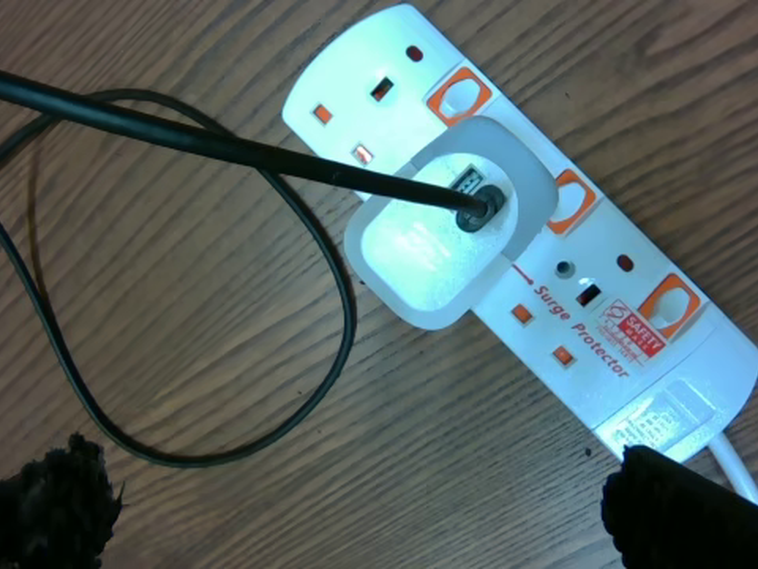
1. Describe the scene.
A white surge-protector power strip with orange-framed switches lies diagonally on a brown wood-grain surface. A white and grey USB charger is plugged into it, with a black cable connected that loops across the left side. Dark shapes, probably gripper fingers, show at the bottom corners.
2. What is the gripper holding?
The gripper doesn't appear to be holding anything; only dark shapes show at the bottom corners.
3. Tell me whether the point at pixel column 447, row 237 is left or right of the end effector.
right
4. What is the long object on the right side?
A white surge-protector power strip
